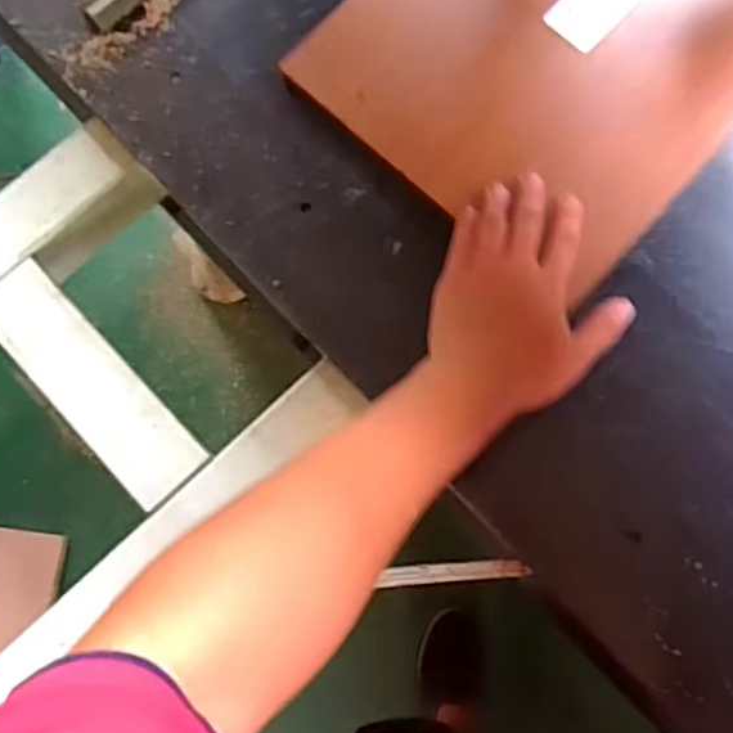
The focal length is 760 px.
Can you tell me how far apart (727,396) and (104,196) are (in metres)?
0.517

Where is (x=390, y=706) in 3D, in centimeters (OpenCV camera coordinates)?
(4.8, 59.2, 132.6)

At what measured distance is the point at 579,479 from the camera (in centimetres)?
54.0

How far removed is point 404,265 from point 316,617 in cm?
28.5

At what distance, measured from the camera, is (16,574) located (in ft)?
4.762

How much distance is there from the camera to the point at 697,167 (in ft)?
1.746

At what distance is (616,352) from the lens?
537 millimetres

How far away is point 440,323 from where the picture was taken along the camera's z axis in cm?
49.4

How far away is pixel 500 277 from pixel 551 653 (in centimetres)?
74.3

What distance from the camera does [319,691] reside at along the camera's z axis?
51.67 inches

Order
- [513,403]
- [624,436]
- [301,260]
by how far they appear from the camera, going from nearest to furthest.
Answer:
[513,403] → [624,436] → [301,260]

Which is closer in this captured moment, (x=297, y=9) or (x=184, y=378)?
(x=297, y=9)

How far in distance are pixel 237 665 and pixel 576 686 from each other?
825 mm

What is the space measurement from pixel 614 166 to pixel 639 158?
2.0 centimetres

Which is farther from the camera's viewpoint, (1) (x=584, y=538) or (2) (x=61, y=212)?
(2) (x=61, y=212)

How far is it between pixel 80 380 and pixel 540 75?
16.52 inches

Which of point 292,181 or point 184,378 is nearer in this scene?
point 292,181

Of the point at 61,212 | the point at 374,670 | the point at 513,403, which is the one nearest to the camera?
the point at 513,403

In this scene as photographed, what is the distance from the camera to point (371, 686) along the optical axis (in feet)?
4.343

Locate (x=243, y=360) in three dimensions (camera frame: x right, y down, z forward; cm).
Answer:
(-22.7, -1.1, 150.8)

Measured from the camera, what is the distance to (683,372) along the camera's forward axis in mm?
523

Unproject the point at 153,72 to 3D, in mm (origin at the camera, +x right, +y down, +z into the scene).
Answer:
(-163, -232, 627)

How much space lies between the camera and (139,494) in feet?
1.926
